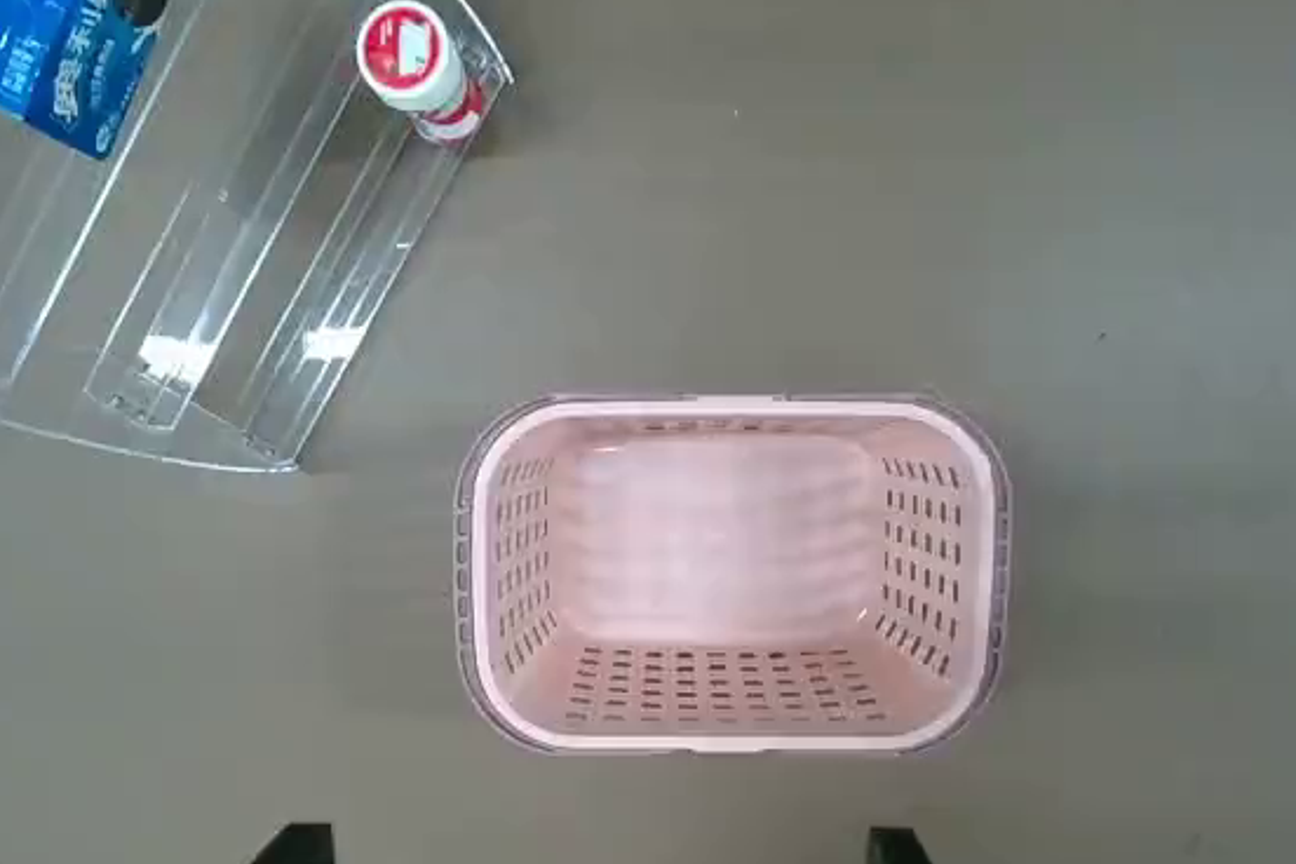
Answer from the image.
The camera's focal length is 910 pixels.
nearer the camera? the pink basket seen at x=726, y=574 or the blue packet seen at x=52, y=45 The blue packet is closest.
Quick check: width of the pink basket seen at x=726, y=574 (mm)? Somewhere near 197 millimeters.
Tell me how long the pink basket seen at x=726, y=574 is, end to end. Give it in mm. Somewhere around 297 millimeters.
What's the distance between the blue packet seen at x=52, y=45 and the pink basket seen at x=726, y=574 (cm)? Roughly 47.9 centimeters.
